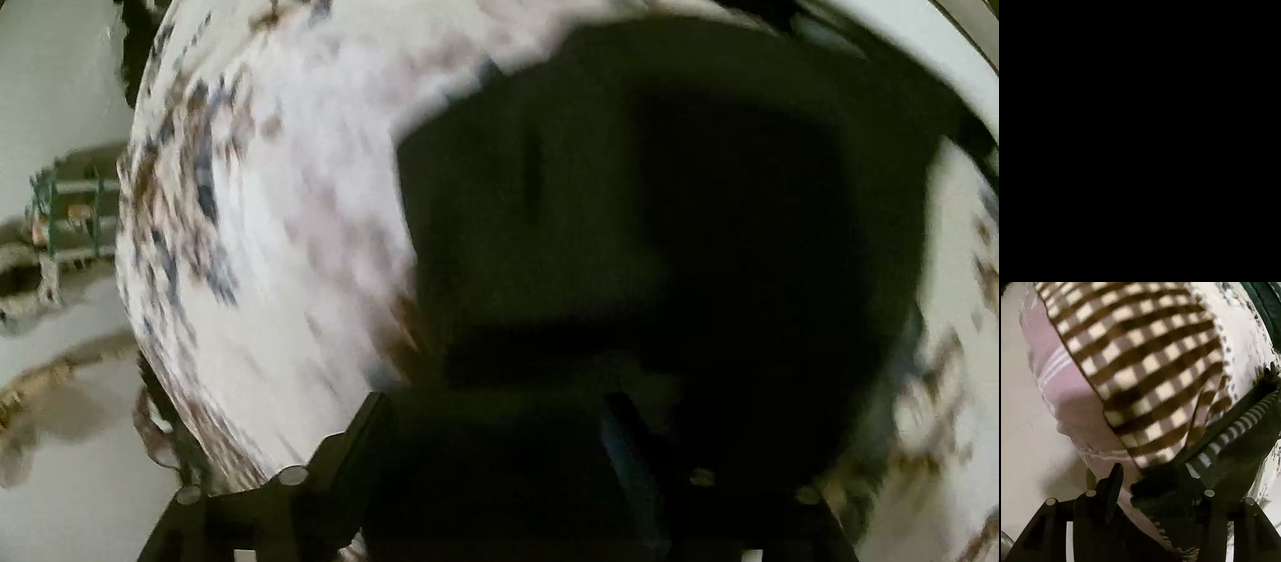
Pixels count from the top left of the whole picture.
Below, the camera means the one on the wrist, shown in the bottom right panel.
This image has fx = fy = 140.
In this image, the depth of the flowered bedspread at 1235,331 is roughly 185 mm.
Looking through the camera, point 1100,497 is about 74 mm away.
From the lens, point 1032,447 is about 465 mm away.
Looking through the camera, point 1260,484 is about 397 mm away.
The scene depth at point 1054,465 is 512 mm.
How much farther point 1242,327 is than point 1096,526 from the camera: 148 mm.
Point 1193,491 is at a depth of 72 mm.
The Euclidean distance from point 1096,526 to the flowered bedspread at 1235,331 measures 338 mm.
